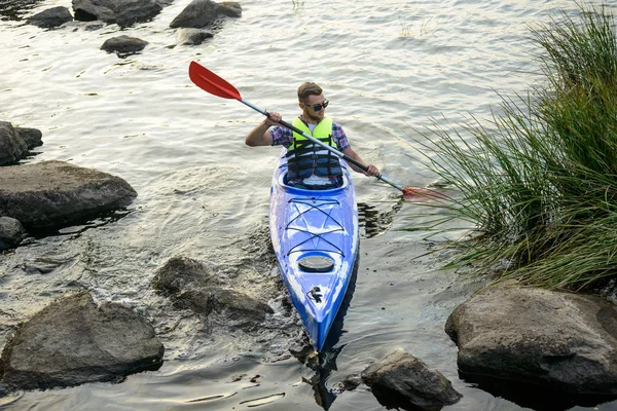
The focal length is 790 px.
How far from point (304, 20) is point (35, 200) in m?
7.63

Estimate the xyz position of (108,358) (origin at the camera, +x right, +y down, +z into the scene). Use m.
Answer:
(-1.22, 0.93, 4.84)

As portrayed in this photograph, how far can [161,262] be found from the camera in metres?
6.53

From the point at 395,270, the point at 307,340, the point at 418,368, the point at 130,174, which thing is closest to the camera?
the point at 418,368

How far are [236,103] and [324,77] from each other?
51.1 inches

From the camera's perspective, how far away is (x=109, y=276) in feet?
20.5

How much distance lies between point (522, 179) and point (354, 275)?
146 centimetres

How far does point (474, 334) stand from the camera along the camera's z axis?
186 inches

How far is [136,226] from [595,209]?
159 inches

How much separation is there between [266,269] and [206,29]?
854 cm

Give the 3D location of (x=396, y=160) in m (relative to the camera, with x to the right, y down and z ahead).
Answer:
(0.94, -0.48, 8.48)

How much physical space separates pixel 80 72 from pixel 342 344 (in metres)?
8.41

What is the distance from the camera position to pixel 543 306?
4.68m

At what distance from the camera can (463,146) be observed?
8383 millimetres

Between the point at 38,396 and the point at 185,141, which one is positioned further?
the point at 185,141

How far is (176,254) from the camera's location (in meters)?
6.69

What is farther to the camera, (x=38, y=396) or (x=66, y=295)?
(x=66, y=295)

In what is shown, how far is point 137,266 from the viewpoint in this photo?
253 inches

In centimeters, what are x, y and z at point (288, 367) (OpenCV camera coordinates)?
(-12, 101, 493)

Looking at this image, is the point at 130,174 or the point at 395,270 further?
the point at 130,174

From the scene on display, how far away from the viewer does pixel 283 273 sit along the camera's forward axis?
19.2ft

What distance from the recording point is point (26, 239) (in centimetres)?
698

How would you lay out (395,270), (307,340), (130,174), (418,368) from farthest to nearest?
(130,174) > (395,270) > (307,340) > (418,368)
